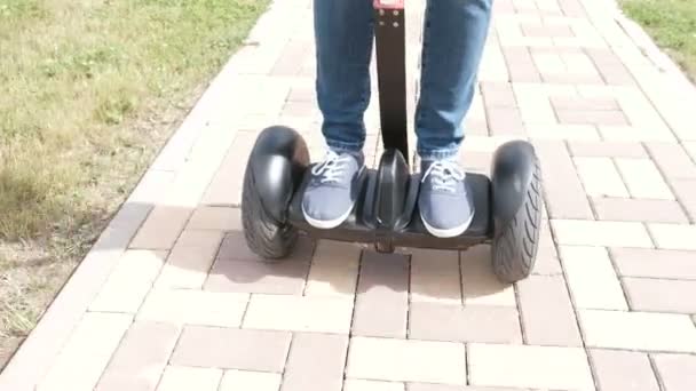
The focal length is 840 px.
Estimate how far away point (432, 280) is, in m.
2.277
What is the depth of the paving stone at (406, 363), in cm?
197.2
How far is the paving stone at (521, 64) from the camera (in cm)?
384.6
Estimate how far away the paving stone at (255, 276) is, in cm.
228.1
